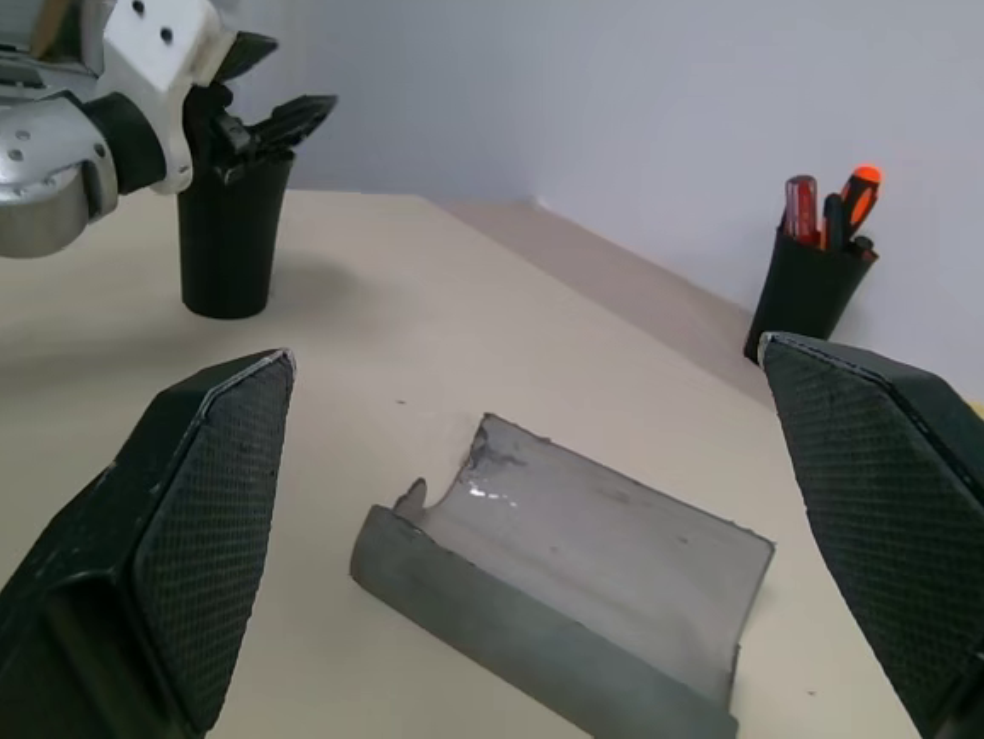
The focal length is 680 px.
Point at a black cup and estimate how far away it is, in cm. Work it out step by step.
Location: (225, 220)
Edge pixels: (179, 225), (275, 241)
Size in pixels = sqrt((275 - 179)^2 + (241 - 225)^2) = 97 px
Actual size ≈ 6.2 cm
Distance from the camera = focal length * actual size / size in pixels = 680 * 6.2 / 97 = 43.5 cm
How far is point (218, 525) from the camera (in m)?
0.072
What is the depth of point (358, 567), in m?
0.278
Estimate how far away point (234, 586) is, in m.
0.076
